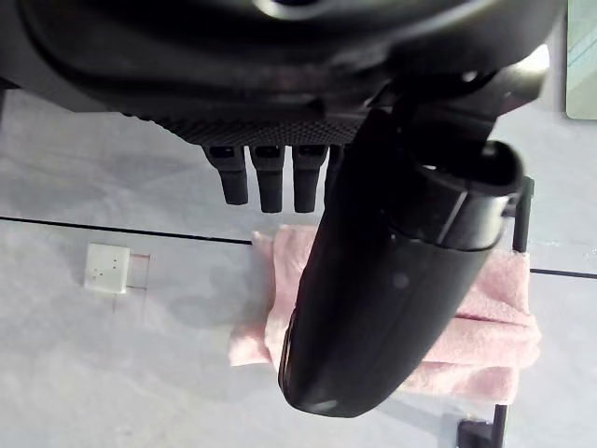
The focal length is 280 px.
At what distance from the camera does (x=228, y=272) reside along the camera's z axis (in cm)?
48.5

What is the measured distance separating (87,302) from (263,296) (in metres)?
0.373

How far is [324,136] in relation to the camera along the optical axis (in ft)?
0.269

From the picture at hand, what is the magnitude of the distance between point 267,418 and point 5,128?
827 mm

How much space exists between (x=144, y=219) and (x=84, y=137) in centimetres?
22.5

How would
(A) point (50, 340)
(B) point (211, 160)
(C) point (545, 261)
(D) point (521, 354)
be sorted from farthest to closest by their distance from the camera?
1. (A) point (50, 340)
2. (C) point (545, 261)
3. (D) point (521, 354)
4. (B) point (211, 160)

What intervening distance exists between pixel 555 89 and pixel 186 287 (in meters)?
0.648

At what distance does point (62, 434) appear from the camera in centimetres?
54.3

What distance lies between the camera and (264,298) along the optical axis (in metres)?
0.435

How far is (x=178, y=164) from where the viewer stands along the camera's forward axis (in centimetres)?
51.6

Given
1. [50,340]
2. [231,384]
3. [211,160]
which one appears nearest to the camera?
[211,160]

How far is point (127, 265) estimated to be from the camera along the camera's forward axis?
0.522 m

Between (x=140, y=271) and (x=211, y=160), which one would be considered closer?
(x=211, y=160)

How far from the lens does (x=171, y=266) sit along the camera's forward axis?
1.668ft

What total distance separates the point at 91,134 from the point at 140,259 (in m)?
0.278

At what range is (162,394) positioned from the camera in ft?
1.640

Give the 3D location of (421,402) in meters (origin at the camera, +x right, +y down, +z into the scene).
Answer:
(0.156, 0.240, 0.409)

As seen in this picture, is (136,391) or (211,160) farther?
(136,391)

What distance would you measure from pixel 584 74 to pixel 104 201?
80.5 centimetres

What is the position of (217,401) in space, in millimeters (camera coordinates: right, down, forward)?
(-160, 279, 478)

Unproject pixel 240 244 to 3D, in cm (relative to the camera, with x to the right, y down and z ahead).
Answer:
(-12.4, 1.4, 48.3)

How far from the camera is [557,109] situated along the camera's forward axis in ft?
1.296
